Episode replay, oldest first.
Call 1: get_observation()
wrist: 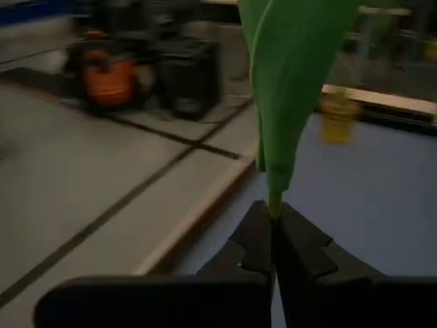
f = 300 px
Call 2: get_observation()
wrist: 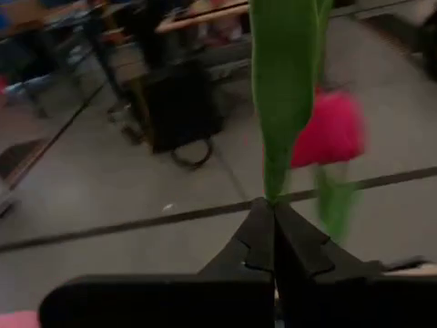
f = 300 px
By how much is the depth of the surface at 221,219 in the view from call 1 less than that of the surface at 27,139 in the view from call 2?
2.89 metres
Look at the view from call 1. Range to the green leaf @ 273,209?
roughly 0.09 metres
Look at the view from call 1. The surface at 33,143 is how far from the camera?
roughly 2.44 metres
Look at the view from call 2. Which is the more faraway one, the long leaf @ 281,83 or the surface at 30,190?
the surface at 30,190
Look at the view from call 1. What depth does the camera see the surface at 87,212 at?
roughly 1.75 metres
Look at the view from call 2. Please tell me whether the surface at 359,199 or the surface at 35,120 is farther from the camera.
the surface at 35,120
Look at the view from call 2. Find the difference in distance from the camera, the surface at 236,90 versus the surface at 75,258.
roughly 1.07 metres
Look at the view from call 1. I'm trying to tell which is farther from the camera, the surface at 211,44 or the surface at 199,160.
the surface at 211,44
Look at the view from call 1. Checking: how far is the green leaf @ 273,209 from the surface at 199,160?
roughly 1.98 metres
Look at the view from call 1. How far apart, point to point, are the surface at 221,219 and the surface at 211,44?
roughly 2.29 metres
